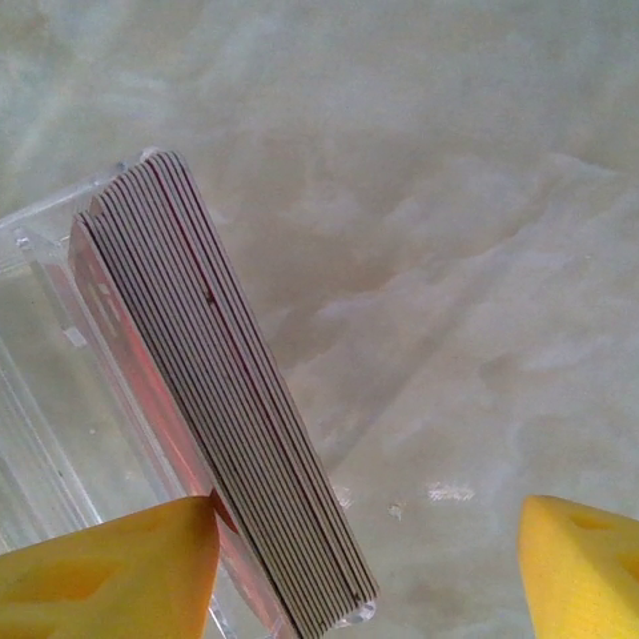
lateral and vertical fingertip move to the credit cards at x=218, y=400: left by 1.0 inches / up by 1.0 inches
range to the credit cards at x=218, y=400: 3.3 inches
